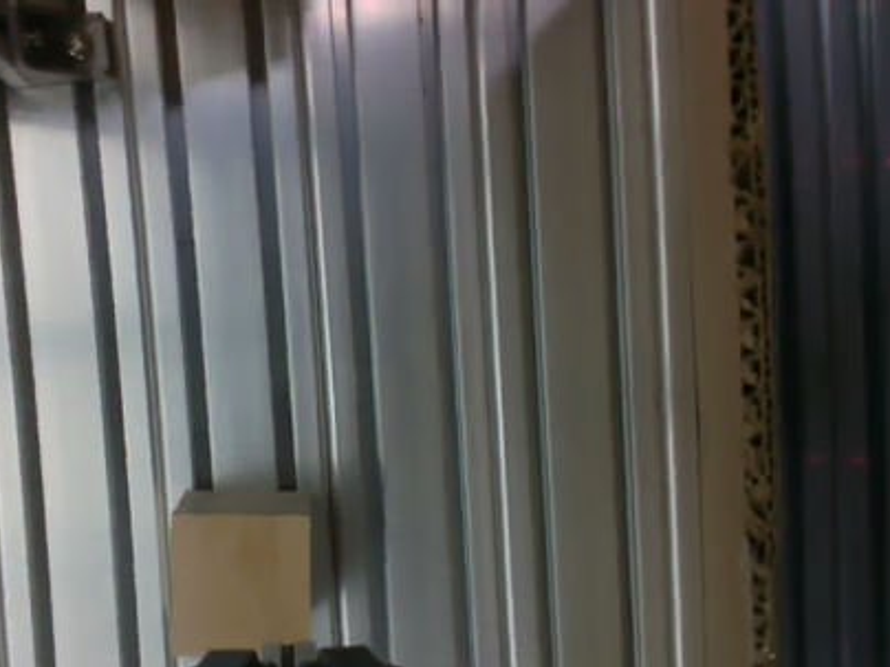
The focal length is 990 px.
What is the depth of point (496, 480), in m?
0.476
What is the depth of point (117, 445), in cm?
47.0
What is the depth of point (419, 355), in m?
0.470
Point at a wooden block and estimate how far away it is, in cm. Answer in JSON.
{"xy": [239, 529], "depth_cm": 41.6}
